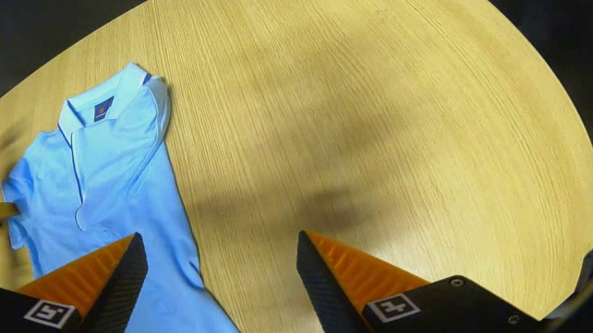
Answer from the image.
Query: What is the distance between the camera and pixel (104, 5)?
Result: 342 mm
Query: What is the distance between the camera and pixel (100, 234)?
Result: 277 mm
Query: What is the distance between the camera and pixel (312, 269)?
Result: 133 mm
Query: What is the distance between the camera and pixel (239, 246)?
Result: 261 mm
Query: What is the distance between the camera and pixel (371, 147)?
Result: 266 mm
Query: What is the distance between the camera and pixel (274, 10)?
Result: 330 mm
